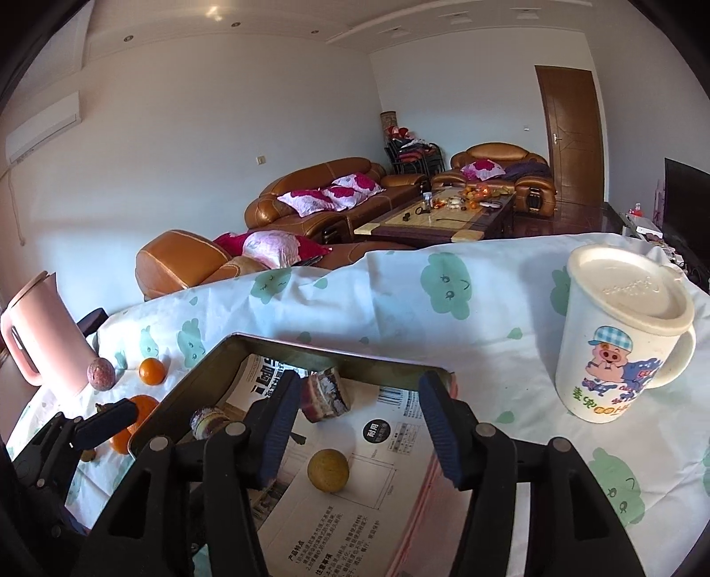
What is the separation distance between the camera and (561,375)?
15.1cm

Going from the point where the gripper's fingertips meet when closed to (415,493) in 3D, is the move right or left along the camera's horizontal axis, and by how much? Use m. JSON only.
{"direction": "right", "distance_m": 0.032}

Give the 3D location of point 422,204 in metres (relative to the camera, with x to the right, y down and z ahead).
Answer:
(0.466, -0.736, 1.859)

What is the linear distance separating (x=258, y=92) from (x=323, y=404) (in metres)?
3.293

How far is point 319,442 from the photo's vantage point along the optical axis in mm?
173

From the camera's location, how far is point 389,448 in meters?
0.159

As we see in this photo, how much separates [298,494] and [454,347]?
0.164 meters

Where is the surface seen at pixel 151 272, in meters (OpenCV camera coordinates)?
(-1.114, -0.178, 1.156)

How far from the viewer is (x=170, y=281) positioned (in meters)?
1.042

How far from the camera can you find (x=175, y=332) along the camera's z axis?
0.916 feet

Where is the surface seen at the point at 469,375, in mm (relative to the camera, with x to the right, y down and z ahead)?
(86, 54, 195)

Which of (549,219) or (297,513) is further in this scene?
(549,219)

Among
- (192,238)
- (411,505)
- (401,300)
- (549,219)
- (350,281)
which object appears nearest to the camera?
(411,505)

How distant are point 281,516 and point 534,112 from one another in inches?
175.26

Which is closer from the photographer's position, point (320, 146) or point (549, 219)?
point (549, 219)

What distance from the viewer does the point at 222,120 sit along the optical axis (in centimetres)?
198.5

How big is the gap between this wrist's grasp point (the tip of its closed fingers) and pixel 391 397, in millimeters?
70

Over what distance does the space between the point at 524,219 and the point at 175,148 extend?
365.2 centimetres

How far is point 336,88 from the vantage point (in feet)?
9.612

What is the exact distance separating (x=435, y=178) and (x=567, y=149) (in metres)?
2.132

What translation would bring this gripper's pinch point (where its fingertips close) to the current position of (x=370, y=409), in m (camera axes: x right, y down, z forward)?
(0.008, 0.039, 0.058)

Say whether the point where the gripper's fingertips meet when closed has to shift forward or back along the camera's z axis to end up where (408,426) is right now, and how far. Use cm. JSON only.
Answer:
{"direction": "forward", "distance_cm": 4.1}

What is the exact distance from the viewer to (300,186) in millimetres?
2580

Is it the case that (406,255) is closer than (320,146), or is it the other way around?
(406,255)

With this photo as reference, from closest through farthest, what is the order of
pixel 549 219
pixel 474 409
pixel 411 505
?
pixel 411 505
pixel 474 409
pixel 549 219

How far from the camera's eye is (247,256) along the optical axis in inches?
51.05

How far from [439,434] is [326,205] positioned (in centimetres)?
244.3
